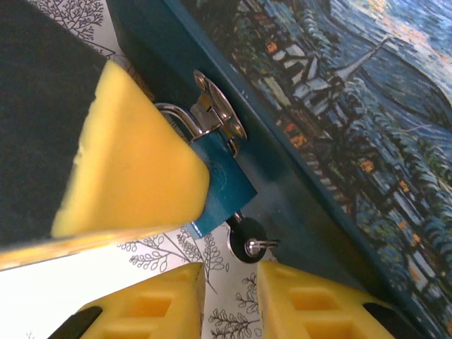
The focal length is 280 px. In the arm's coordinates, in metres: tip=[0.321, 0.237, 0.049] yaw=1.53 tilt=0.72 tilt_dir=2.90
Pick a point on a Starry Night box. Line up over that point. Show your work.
Starry Night box: pixel (367, 127)
Spot straight below the gripper: (218, 266)
Gap right in the picture ~ 0.028 m
Gap up in the picture ~ 0.037 m
Picture right, in the arm's axes = (cos(yaw), sin(yaw)) = (cos(1.53), sin(1.53)) = (0.041, 0.999)
Picture up, in the arm's axes = (-sin(yaw), cos(yaw)) = (-0.999, 0.041)
Move = gap right * picture right + gap up * picture up = 0.028 * (0.041, 0.999) + 0.037 * (-0.999, 0.041) = (-0.036, 0.029) m
New position = tip + move = (0.321, 0.237) + (-0.036, 0.029) = (0.285, 0.266) m
Length of the move = sqrt((-0.036)**2 + 0.029**2) = 0.046 m
Lined up before the move (within 0.02 m)? 0.046 >= 0.02, so no
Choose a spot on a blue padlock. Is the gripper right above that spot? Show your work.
Blue padlock: pixel (224, 190)
Spot straight below the gripper: (218, 266)
Gap right in the picture ~ -0.003 m
Gap up in the picture ~ 0.027 m
Picture right, in the arm's axes = (cos(yaw), sin(yaw)) = (cos(1.53), sin(1.53)) = (0.041, 0.999)
Picture up, in the arm's axes = (-sin(yaw), cos(yaw)) = (-0.999, 0.041)
Move = gap right * picture right + gap up * picture up = -0.003 * (0.041, 0.999) + 0.027 * (-0.999, 0.041) = (-0.027, -0.002) m
New position = tip + move = (0.321, 0.237) + (-0.027, -0.002) = (0.294, 0.235) m
Length of the move = sqrt((-0.027)**2 + (-0.002)**2) = 0.027 m
Lined up (within 0.02 m)? 0.027 >= 0.02, so no
